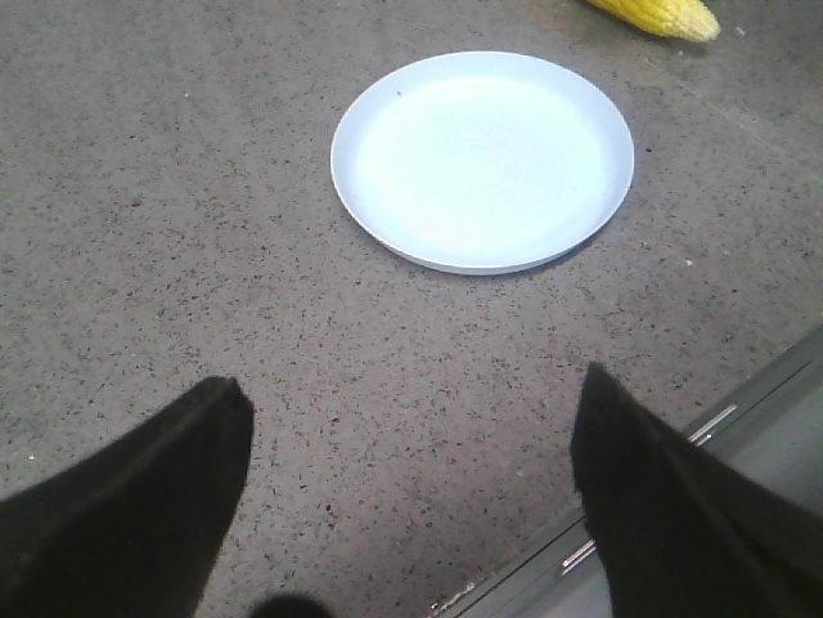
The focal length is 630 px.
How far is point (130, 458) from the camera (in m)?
0.082
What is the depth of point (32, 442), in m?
0.316
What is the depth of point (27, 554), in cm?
6.3
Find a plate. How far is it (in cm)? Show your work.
Position in the image: (481, 162)
Endpoints: (331, 164), (634, 164)
Size in pixels = 634 - 331 = 303 px
Actual size ≈ 18.2 cm
Depth = focal length · actual size / size in pixels = 630 · 18.2 / 303 = 37.8 cm
